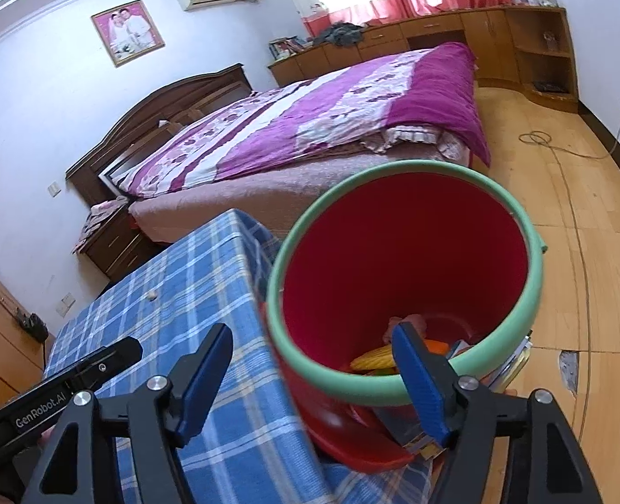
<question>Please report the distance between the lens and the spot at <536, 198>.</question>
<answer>Around 87.3 cm.</answer>
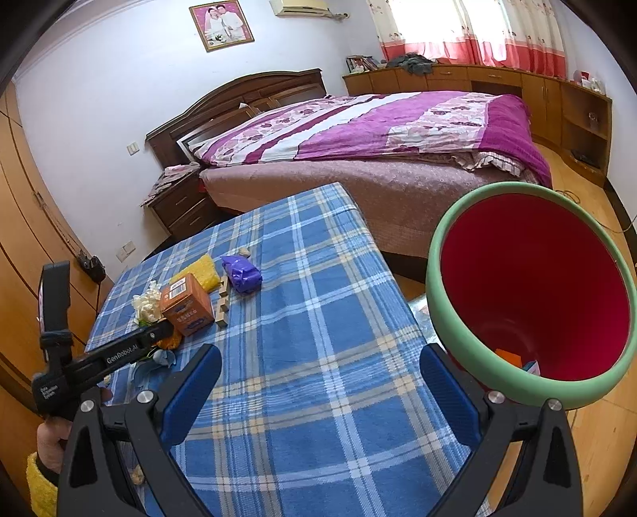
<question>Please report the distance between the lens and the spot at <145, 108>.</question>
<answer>Around 122.4 cm.</answer>
